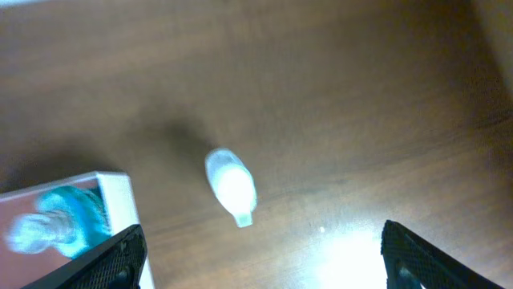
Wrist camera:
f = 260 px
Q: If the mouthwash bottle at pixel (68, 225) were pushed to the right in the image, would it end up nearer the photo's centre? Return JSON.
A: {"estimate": "yes"}
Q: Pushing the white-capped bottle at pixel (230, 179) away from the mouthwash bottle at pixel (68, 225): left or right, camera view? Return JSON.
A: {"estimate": "right"}
